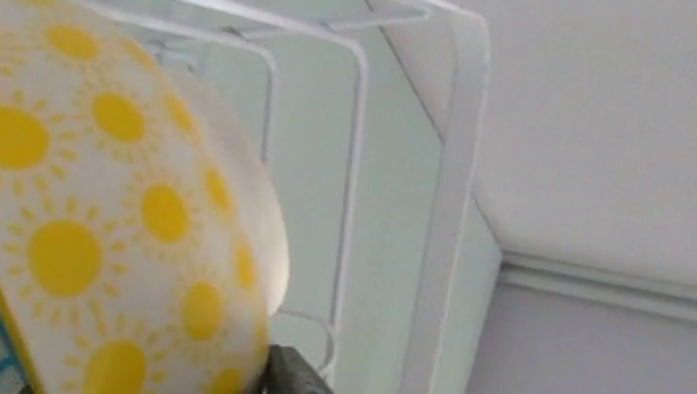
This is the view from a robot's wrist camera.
How far away from the viewer does the surface at x=608, y=181 sit? Reply in plain English. Answer: The camera sees the surface at x=608, y=181 at a depth of 24.7 inches.
How far is the surface at x=369, y=262 located from the tilted yellow sun-patterned ceramic bowl @ x=105, y=238? Reply in plain English. Answer: The actual distance between the surface at x=369, y=262 and the tilted yellow sun-patterned ceramic bowl @ x=105, y=238 is close to 16.8 inches.
Guess how far the tilted yellow sun-patterned ceramic bowl @ x=105, y=238 is from the lens. Reply in plain English. Answer: From the lens, the tilted yellow sun-patterned ceramic bowl @ x=105, y=238 is about 4.1 inches away.
